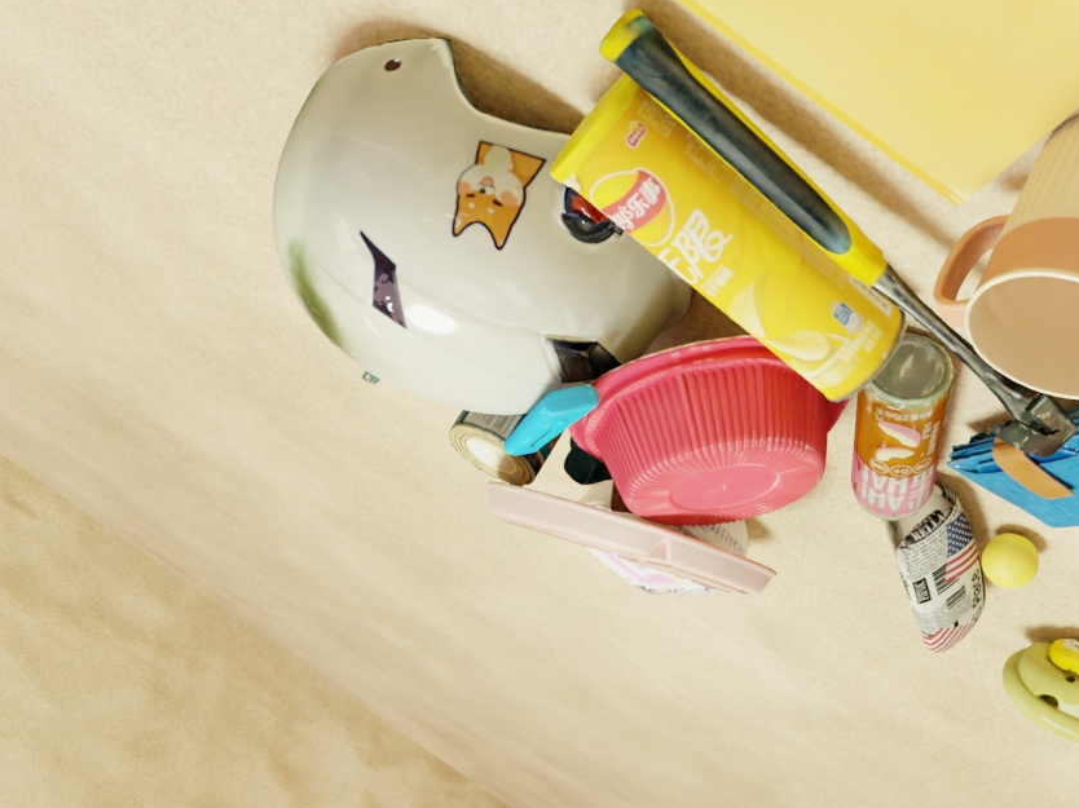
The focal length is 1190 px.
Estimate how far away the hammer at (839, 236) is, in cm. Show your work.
Opposite edges: (613, 26), (1058, 447)
Physical size across the line of sight ≈ 32.1 cm
Apparent size = √((1058 − 613)² + (447 − 26)²) = 613 px
Distance from the camera = focal length × physical size ÷ apparent size = 1190 × 32.1 ÷ 613 = 62.3 cm
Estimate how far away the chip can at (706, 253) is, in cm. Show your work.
Opposite edges: (583, 121), (883, 365)
Physical size across the line of sight ≈ 22.0 cm
Apparent size = √((883 − 583)² + (365 − 121)²) = 387 px
Distance from the camera = focal length × physical size ÷ apparent size = 1190 × 22.0 ÷ 387 = 67.6 cm
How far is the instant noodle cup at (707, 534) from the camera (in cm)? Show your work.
Opposite edges: (581, 500), (747, 548)
Physical size across the line of sight ≈ 15.6 cm
Apparent size = √((747 − 581)² + (548 − 500)²) = 173 px
Distance from the camera = focal length × physical size ÷ apparent size = 1190 × 15.6 ÷ 173 = 107.3 cm
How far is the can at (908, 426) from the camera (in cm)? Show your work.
Opposite edges: (917, 333), (881, 519)
Physical size across the line of sight ≈ 12.3 cm
Apparent size = √((917 − 881)² + (519 − 333)²) = 189 px
Distance from the camera = focal length × physical size ÷ apparent size = 1190 × 12.3 ÷ 189 = 77.4 cm
